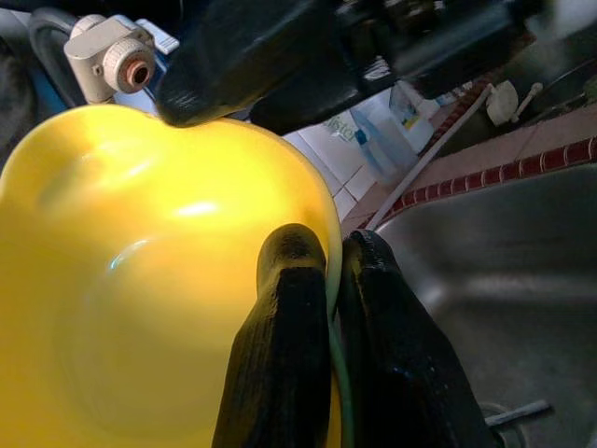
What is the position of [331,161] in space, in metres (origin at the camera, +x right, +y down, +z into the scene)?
(0.047, -0.098, 0.583)

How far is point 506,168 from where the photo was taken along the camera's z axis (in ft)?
1.16

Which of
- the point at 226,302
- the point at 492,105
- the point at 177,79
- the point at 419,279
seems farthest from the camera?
the point at 492,105

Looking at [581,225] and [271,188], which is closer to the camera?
[271,188]

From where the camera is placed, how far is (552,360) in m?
0.34

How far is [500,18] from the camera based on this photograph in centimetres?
8.1

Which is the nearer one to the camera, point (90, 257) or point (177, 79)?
point (177, 79)

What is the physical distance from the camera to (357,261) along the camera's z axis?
0.08 metres

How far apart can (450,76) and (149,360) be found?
0.436 ft

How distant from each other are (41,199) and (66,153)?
20mm

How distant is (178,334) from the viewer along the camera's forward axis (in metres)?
0.14

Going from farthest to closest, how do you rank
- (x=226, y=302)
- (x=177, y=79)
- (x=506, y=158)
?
(x=506, y=158) > (x=226, y=302) > (x=177, y=79)

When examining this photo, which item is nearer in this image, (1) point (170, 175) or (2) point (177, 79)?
(2) point (177, 79)

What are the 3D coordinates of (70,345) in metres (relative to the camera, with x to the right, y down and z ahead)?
(-0.083, 0.044, 0.134)

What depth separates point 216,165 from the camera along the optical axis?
0.14 m

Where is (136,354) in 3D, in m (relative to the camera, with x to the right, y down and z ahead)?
(-0.060, 0.047, 0.136)

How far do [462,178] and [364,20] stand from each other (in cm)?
35.0

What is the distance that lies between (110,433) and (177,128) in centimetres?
10.6

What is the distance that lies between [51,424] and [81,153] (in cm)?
9.5

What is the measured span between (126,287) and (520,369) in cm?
37.3

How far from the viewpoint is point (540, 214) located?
349 millimetres

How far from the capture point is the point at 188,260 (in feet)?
0.48

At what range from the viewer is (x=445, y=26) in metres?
0.09
